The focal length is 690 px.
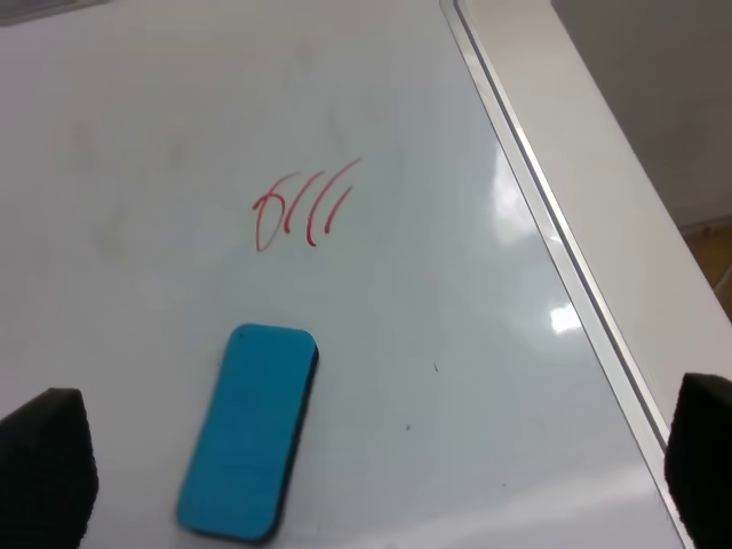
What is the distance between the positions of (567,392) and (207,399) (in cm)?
20.0

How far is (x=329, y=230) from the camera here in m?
0.460

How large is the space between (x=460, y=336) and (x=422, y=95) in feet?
0.717

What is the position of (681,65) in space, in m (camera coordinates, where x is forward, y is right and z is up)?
(0.822, 0.375, 0.252)

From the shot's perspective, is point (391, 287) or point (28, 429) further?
point (391, 287)

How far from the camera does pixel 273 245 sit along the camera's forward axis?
18.03 inches

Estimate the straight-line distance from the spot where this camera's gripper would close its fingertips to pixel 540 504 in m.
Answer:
0.246

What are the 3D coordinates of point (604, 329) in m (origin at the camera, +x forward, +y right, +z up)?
(0.394, 0.137, -0.029)

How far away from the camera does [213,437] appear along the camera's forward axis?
1.222 ft

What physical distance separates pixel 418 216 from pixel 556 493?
19.7 centimetres

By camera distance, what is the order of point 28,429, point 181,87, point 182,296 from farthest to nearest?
1. point 181,87
2. point 182,296
3. point 28,429

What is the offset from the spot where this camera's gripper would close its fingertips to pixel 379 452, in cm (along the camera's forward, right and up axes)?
(24.3, 0.4, -6.1)

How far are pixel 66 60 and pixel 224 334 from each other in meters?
0.350

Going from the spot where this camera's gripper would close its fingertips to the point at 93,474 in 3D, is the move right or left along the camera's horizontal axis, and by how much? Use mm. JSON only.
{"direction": "left", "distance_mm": 51}

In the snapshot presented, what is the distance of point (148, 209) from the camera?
1.614 feet

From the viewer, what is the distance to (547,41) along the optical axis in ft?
1.807

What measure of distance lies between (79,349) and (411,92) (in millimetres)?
303

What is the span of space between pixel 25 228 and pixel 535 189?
14.11 inches

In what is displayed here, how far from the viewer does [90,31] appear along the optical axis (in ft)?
2.101

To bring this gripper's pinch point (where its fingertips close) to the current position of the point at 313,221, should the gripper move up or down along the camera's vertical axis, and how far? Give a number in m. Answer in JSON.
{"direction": "up", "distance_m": 0.070}

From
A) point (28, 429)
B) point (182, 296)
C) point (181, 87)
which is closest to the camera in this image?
point (28, 429)

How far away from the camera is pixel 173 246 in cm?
46.8

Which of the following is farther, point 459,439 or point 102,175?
point 102,175

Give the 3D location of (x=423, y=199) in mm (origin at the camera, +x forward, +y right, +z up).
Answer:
(467, 41, 54)

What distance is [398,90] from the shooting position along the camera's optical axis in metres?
0.538

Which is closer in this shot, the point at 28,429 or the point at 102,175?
the point at 28,429

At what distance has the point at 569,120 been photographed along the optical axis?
494 mm
